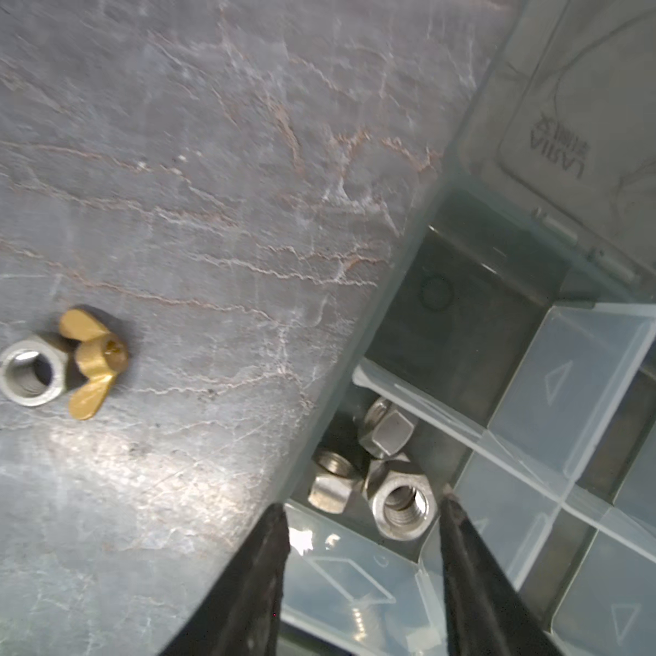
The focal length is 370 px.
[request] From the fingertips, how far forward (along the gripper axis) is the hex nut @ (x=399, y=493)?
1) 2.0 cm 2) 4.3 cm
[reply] 2
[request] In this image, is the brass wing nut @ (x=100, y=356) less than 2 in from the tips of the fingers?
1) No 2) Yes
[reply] 1
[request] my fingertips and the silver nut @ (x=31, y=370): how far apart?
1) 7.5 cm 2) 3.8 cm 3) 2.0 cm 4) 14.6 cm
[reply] 4
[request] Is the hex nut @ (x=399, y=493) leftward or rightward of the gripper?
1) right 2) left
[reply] 1
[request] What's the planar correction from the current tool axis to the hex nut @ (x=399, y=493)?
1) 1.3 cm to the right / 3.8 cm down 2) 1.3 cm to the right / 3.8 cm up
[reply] 1
